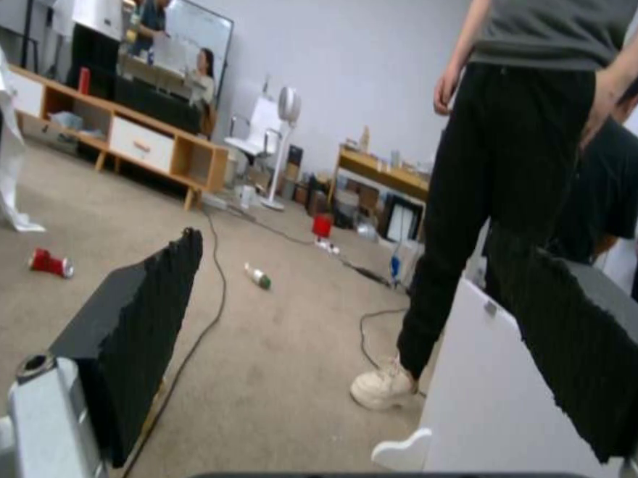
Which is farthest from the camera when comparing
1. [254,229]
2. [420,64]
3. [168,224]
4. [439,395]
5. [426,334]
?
[420,64]

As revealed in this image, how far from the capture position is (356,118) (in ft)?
16.901

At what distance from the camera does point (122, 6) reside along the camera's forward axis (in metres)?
3.001

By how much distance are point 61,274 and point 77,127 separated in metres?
1.690

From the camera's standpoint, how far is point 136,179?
8.843ft

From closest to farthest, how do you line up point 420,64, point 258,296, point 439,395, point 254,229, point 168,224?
point 439,395 → point 258,296 → point 168,224 → point 254,229 → point 420,64

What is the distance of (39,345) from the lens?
846 millimetres

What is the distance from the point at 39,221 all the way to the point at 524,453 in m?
1.748

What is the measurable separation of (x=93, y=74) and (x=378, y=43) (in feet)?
12.245

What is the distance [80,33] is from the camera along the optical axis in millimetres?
2832

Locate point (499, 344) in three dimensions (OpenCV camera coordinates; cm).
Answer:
(35.7, 15.7, 69.0)

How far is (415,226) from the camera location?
4.389 meters

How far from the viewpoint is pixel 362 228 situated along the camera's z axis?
4.253 m

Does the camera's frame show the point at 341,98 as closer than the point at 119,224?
No

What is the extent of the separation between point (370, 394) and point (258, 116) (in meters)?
3.732

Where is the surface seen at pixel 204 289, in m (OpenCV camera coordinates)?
(-0.471, 0.157, 1.450)

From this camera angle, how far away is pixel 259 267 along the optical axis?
1946 mm

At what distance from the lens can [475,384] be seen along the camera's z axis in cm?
74.0

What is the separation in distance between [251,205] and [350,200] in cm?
146.6

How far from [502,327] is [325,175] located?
4.057 meters

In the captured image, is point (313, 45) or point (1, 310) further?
point (313, 45)

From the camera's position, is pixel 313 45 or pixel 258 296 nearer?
pixel 258 296

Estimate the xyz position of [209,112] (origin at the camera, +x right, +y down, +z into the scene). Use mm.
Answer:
(-1342, -1158, 4315)
